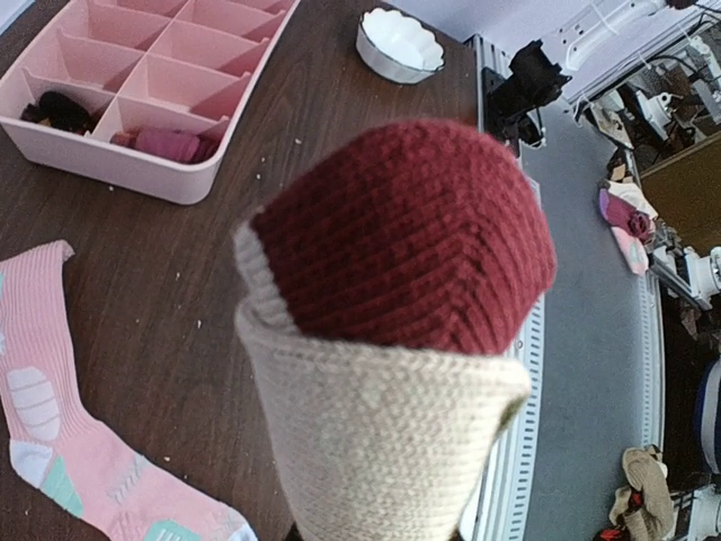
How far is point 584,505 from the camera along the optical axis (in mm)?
443

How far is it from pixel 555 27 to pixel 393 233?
2.727ft

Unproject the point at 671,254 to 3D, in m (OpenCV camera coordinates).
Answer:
(0.789, -0.074, 0.776)

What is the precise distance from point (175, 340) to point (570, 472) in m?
0.526

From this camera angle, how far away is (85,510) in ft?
0.698

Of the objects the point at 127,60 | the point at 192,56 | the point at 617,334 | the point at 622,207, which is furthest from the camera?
the point at 622,207

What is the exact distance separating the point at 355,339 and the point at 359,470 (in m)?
0.019

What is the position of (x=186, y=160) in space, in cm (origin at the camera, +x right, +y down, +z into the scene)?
(-15.4, -10.2, 28.3)

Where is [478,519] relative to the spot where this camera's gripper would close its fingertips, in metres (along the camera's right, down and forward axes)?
(0.124, 0.220, 0.276)

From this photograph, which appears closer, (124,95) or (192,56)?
(124,95)

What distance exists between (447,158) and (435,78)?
0.596m

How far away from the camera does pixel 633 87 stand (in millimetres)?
1010

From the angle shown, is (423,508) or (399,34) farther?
(399,34)

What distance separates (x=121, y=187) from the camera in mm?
303

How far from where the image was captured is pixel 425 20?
2.052ft

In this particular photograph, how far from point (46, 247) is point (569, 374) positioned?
630 mm

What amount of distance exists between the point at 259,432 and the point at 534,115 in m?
0.678

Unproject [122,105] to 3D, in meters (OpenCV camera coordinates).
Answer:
(-0.224, -0.160, 0.268)

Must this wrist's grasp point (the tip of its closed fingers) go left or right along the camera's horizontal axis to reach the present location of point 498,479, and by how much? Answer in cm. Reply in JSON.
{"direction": "right", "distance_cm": 15.1}

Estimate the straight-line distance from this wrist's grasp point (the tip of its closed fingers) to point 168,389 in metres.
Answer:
0.258

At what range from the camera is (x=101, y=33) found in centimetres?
29.9

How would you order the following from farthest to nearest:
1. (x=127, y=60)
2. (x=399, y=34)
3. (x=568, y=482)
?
(x=399, y=34), (x=568, y=482), (x=127, y=60)

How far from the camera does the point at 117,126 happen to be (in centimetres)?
27.8

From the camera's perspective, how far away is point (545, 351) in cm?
47.5

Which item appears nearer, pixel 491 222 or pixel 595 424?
pixel 491 222

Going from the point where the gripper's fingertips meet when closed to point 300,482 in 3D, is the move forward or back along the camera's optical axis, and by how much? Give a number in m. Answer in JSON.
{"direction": "back", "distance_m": 0.039}

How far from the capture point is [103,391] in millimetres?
256
